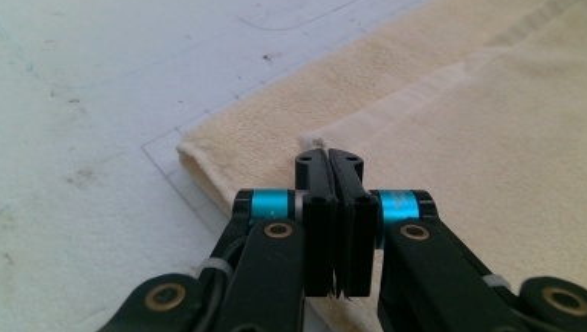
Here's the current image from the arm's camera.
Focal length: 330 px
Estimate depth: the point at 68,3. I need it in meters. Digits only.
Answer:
0.241
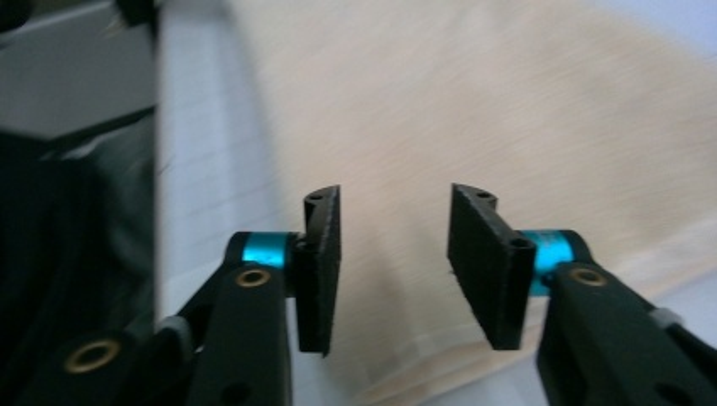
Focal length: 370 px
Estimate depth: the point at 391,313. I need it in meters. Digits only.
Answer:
0.134
